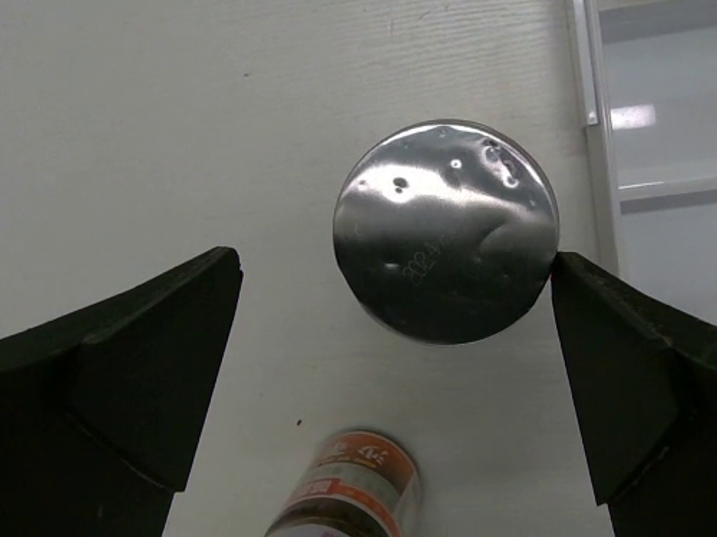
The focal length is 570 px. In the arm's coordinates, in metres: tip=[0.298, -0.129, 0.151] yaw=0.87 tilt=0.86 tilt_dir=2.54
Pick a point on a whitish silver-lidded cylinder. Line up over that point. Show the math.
Whitish silver-lidded cylinder: pixel (446, 222)
Spot straight below the gripper: (391, 263)
Gap right in the picture ≈ 0.015 m
Gap up in the picture ≈ 0.011 m
Picture right, in the arm's axes = (cos(yaw), sin(yaw)) = (cos(0.87), sin(0.87)) = (0.645, 0.764)
Picture up, in the arm's axes = (-sin(yaw), cos(yaw)) = (-0.764, 0.645)
Move = gap right × picture right + gap up × picture up = 0.015 × (0.645, 0.764) + 0.011 × (-0.764, 0.645) = (0.001, 0.019) m
Goal = tip + move = (0.298, -0.129) + (0.001, 0.019) = (0.299, -0.110) m
Length of the move = √(0.001² + 0.019²) = 0.019 m
Lined up to begin with (within 0.02 m)? 0.019 < 0.02, so yes
